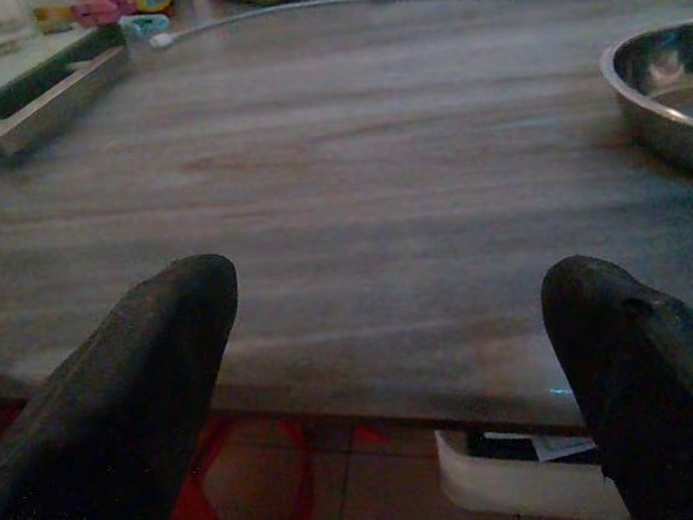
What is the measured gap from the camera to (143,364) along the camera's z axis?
2.56 inches

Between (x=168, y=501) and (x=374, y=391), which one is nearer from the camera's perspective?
(x=168, y=501)

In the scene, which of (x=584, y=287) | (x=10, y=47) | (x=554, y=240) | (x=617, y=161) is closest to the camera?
(x=584, y=287)

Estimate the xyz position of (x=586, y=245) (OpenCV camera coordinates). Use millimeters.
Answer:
(80, -5, 161)

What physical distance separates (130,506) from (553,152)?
19.9 centimetres

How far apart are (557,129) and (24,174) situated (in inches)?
10.21

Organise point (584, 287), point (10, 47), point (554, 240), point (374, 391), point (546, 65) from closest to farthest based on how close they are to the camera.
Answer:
point (584, 287)
point (374, 391)
point (554, 240)
point (546, 65)
point (10, 47)

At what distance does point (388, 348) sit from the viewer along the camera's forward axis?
0.460ft

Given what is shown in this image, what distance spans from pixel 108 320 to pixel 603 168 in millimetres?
188

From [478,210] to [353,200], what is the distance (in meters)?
0.049

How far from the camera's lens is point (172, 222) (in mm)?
202

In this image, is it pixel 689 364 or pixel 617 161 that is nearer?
pixel 689 364

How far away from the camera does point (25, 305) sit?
17.4cm

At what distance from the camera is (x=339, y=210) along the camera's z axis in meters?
0.193

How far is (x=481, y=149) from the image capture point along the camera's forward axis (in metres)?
0.216

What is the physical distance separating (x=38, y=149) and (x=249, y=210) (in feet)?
0.500

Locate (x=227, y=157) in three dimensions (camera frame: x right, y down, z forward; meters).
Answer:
(-0.057, -0.049, 0.239)

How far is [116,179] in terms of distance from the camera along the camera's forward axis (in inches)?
9.31

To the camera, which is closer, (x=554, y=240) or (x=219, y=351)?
(x=219, y=351)

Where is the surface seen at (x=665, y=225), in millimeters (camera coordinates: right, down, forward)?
(108, -12, 164)

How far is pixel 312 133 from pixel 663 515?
0.215 metres

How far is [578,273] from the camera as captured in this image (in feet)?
0.292

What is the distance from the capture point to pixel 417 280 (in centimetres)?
15.9
